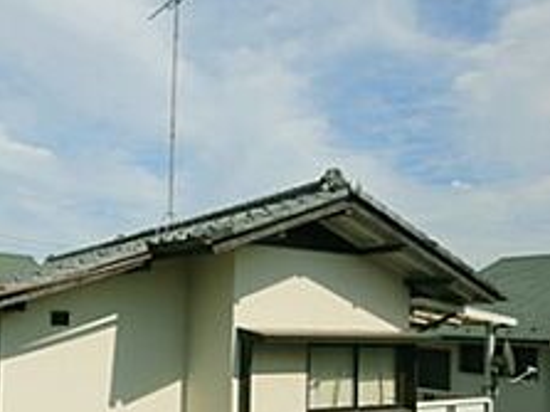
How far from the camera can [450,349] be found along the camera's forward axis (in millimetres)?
18391

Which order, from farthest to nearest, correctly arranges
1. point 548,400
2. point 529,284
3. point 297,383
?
point 529,284
point 548,400
point 297,383

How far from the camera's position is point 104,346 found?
307 inches

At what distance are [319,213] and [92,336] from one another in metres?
3.74

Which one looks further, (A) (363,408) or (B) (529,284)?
(B) (529,284)

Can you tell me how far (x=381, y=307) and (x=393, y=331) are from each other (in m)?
0.48

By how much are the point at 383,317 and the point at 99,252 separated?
7.18 metres

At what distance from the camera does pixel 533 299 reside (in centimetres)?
1855

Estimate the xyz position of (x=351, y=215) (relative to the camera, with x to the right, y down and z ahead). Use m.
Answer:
(1.02, 0.26, 9.32)

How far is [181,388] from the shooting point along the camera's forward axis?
335 inches

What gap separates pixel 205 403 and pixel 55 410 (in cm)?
224

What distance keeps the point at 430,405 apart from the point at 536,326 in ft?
25.2

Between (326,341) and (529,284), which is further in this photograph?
(529,284)

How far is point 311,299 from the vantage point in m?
9.11

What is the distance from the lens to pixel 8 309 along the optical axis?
22.8ft

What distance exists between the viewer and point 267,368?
27.1ft

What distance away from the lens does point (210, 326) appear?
838 cm

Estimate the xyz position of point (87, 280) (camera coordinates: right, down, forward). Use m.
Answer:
(-2.61, 1.03, 7.47)

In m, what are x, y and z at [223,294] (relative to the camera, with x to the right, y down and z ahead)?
(-0.81, 1.34, 8.28)

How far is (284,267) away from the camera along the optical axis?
348 inches

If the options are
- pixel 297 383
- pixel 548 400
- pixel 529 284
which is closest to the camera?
pixel 297 383

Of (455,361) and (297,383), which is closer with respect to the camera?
(297,383)

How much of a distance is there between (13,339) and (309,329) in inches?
175
